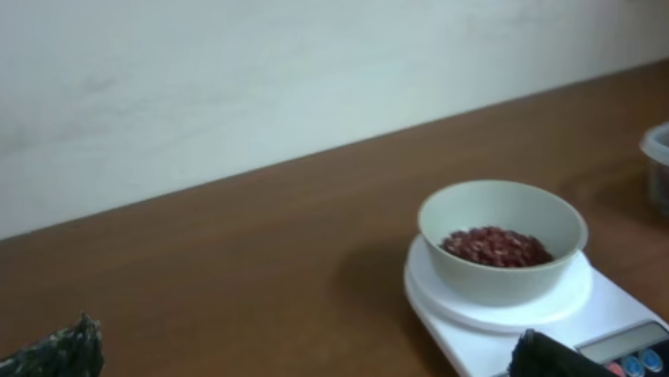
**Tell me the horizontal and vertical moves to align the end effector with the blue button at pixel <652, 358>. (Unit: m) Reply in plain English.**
The gripper is lined up with the blue button at pixel <652, 358> once it moves 0.231 metres right and 0.157 metres down.

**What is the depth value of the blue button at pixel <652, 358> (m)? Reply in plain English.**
The distance from the camera to the blue button at pixel <652, 358> comes out to 0.296 metres.

